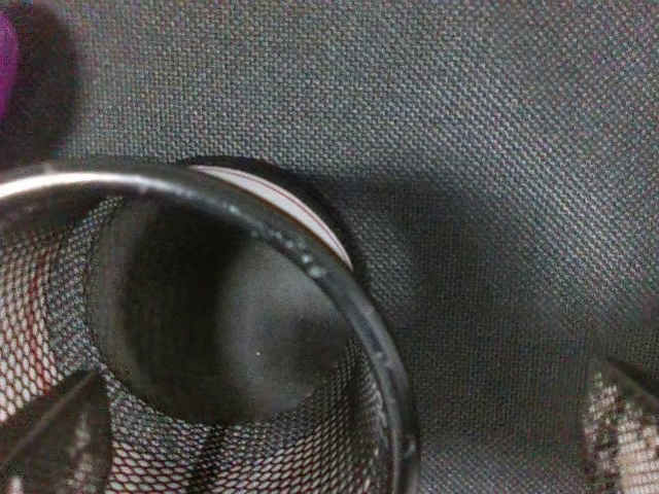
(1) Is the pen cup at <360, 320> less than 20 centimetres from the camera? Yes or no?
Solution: yes
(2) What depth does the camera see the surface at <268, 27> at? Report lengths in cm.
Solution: 18.3 centimetres
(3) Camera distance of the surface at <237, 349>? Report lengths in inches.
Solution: 7.8 inches
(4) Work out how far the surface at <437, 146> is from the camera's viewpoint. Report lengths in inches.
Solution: 7.5 inches
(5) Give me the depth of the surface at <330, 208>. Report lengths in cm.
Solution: 19.2 centimetres
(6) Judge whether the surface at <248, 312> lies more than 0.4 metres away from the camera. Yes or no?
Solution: no
